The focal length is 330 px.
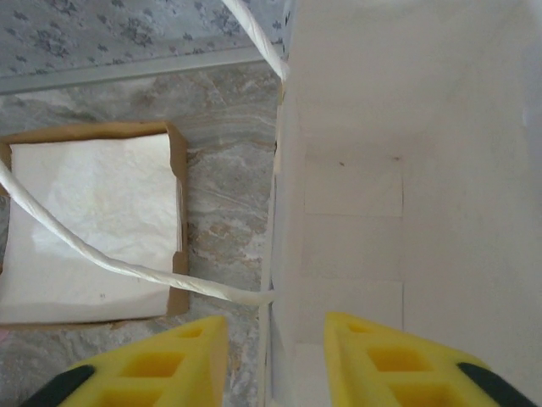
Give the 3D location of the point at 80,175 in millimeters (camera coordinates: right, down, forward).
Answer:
(-219, -32, 377)

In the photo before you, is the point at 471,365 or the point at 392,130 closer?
the point at 471,365

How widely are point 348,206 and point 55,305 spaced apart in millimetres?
334

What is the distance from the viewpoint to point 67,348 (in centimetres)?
37.0

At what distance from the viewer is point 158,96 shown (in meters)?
0.431

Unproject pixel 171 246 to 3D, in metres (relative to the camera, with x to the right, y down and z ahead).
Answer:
(-0.108, 0.045, 0.354)

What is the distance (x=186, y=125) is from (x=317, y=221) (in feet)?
0.664

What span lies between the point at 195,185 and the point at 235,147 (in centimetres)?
6.7

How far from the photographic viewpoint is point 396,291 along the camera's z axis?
346 millimetres

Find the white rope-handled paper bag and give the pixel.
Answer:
(406,213)

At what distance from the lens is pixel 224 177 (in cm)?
39.5

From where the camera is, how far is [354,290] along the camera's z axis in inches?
13.73

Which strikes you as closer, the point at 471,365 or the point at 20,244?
the point at 471,365

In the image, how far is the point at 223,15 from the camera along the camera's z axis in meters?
0.393

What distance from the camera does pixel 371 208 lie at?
0.364m

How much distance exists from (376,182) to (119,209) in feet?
0.941

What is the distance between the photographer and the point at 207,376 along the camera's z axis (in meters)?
0.070

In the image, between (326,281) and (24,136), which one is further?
(24,136)
